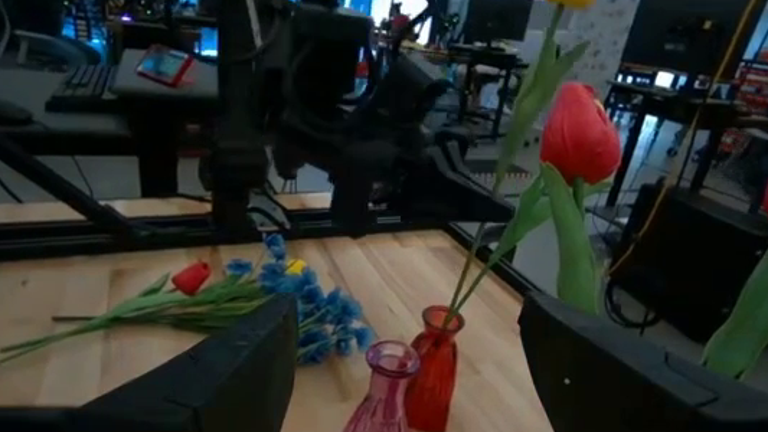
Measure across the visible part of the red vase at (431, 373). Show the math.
Real size: about 11.5 cm
Edges: (423, 429), (441, 305)
Apparent size = sqrt((441 - 423)^2 + (429 - 305)^2) = 125 px
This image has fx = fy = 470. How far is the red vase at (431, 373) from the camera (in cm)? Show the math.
Distance from the camera = focal length * real size / apparent size = 470 * 11.5 / 125 = 43.2 cm
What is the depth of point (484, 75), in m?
4.88
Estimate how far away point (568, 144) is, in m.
0.19
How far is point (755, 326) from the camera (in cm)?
18.9
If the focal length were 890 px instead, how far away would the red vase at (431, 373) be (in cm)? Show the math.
Distance from the camera = focal length * real size / apparent size = 890 * 11.5 / 125 = 81.9 cm
